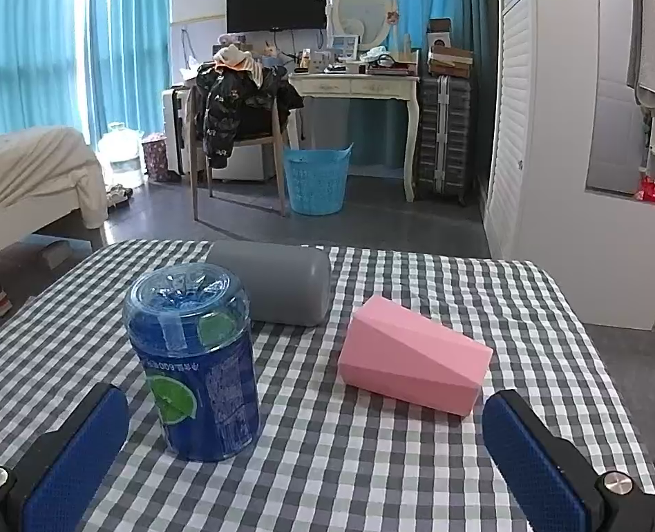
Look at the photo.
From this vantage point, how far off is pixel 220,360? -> 0.211 m.
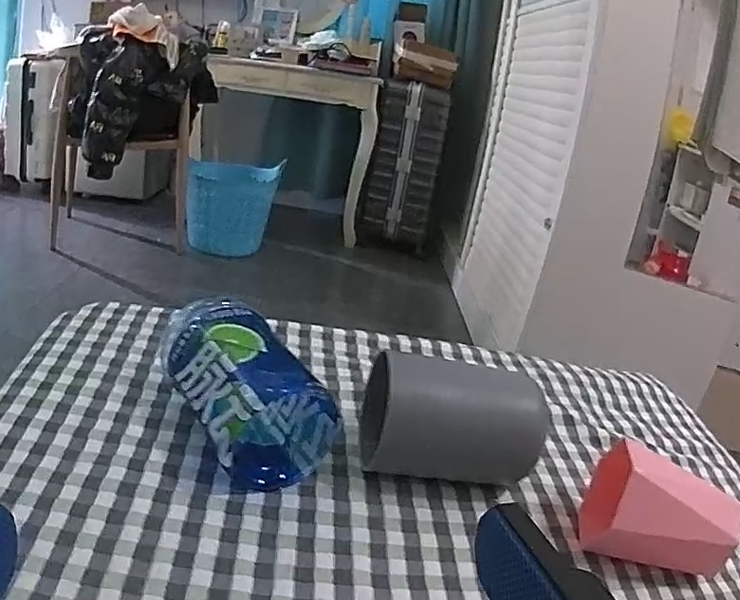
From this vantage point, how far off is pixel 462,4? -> 2.424 m.
